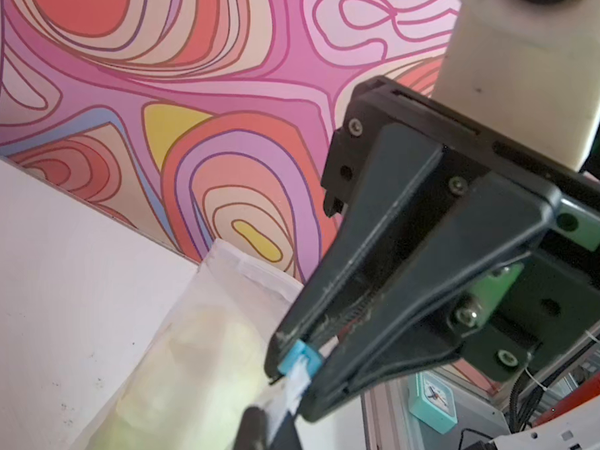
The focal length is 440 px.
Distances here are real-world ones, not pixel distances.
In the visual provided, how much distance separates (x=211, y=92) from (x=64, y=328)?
0.319 metres

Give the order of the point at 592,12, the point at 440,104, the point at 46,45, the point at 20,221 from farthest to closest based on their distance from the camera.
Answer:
the point at 46,45
the point at 20,221
the point at 440,104
the point at 592,12

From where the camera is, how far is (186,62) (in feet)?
1.821

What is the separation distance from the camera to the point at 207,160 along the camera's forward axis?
0.624m

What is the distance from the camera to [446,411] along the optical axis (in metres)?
0.680

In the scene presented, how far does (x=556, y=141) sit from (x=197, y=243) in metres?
0.605

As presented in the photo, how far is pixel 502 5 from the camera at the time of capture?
0.107 meters

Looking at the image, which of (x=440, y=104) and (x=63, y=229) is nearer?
(x=440, y=104)

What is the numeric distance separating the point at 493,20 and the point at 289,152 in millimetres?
507

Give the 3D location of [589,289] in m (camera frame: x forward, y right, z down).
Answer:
(0.144, 0.086, 0.017)

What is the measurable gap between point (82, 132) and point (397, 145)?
59.3cm

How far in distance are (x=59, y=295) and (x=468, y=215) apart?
470 mm

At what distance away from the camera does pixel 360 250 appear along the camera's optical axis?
0.410 feet

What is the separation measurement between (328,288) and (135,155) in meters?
0.574

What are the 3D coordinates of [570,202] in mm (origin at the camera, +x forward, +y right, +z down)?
(142, 81, -7)

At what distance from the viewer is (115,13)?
529 millimetres

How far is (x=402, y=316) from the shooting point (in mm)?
118

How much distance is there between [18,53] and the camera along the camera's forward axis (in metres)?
0.558

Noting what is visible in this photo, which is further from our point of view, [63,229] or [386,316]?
[63,229]

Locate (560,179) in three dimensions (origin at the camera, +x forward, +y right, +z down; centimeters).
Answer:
(14.4, 8.0, -1.4)

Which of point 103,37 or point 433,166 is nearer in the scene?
point 433,166

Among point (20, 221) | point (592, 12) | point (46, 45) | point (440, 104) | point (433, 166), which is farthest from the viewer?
point (46, 45)

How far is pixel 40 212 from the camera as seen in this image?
0.537 metres
